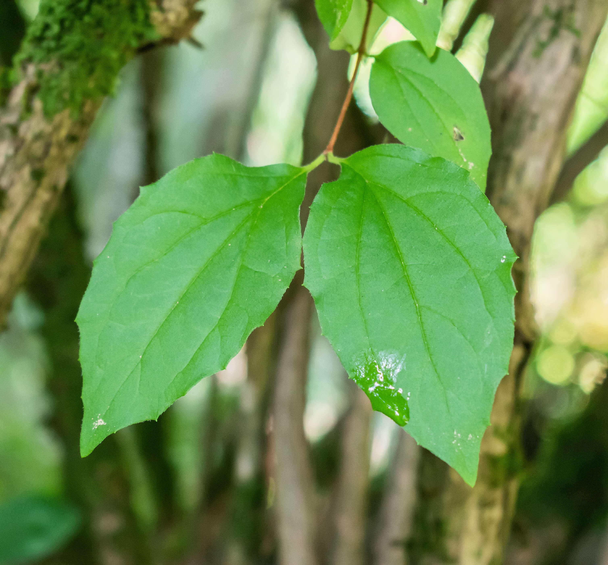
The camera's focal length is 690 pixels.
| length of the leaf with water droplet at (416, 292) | 82 mm |
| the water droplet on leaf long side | 19 mm |
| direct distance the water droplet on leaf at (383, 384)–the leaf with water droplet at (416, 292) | 23 mm |
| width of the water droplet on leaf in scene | 10 mm |
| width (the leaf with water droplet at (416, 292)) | 47 mm |
